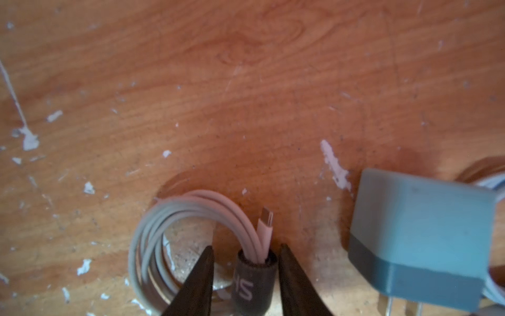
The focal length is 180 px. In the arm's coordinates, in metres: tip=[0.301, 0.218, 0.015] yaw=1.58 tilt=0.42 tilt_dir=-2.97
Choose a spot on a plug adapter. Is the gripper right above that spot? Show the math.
Plug adapter: pixel (419, 241)
Where the gripper would land: (248, 254)
Offset right in the picture ≈ 0.069 m
Offset up in the picture ≈ 0.019 m
Picture right, in the arm's axes = (cos(yaw), sin(yaw)) = (cos(1.58), sin(1.58)) = (-0.009, 1.000)
Picture up, in the arm's axes = (-sin(yaw), cos(yaw)) = (-1.000, -0.009)
Move = offset right × picture right + offset up × picture up = 0.069 × (-0.009, 1.000) + 0.019 × (-1.000, -0.009) = (-0.020, 0.069) m
Target = tip + move = (0.301, 0.218) + (-0.020, 0.069) = (0.281, 0.287) m
Distance to move = √((-0.020)² + 0.069²) = 0.072 m
Lined up (within 0.02 m)? 0.072 ≥ 0.02, so no
